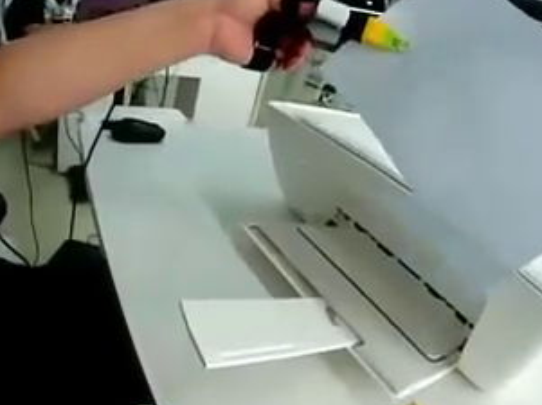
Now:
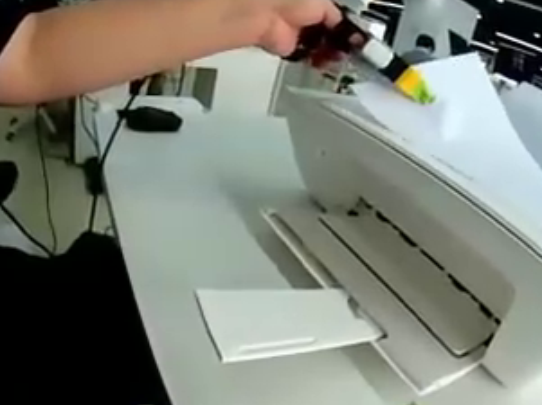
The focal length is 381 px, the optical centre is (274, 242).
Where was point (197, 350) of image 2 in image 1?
[181, 356]
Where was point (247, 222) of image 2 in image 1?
[228, 233]
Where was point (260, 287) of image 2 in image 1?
[241, 296]
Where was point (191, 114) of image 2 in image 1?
[174, 125]
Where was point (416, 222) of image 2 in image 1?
[391, 232]
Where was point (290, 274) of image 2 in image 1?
[270, 284]
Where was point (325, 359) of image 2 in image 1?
[304, 365]
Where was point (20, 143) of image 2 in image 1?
[4, 150]
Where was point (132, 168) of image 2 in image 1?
[116, 178]
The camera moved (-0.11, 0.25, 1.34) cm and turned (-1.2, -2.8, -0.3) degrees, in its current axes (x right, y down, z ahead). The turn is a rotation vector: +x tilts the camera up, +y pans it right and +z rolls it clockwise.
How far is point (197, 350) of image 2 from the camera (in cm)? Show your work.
In image 1: (181, 356)
Lens distortion: too large to triangulate
Depth by eye ≈ 27.0 cm
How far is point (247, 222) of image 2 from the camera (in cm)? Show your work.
In image 1: (228, 233)
Lens distortion: small
Corrected for the turn = (228, 233) rotated by (1.2, 2.8, 0.3) degrees = (247, 225)
Shift in y = 225 − 222 = 3 px, too small to triangulate
Depth by eye ≈ 43.5 cm
